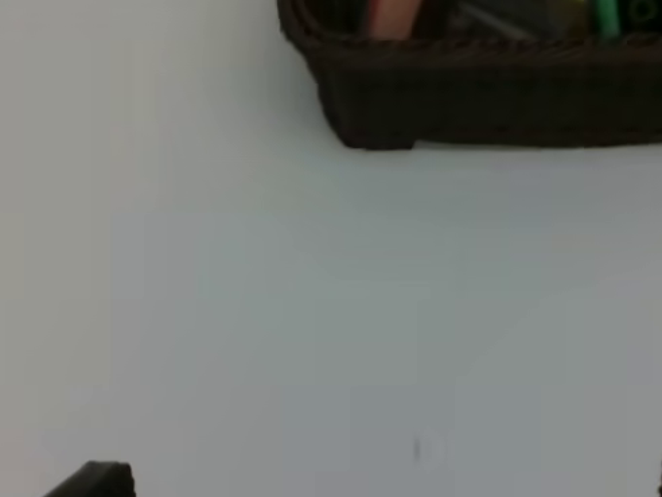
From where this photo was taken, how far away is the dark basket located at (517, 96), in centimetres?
That's 46.7 centimetres.

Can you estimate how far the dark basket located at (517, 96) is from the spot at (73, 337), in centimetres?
Somewhere around 27.9 centimetres.

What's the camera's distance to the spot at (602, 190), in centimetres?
Around 50.7 centimetres.

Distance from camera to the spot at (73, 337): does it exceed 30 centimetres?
yep

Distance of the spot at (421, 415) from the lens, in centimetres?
Looks like 41.8 centimetres.

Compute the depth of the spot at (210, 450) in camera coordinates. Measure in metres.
Somewhere near 0.407 metres.

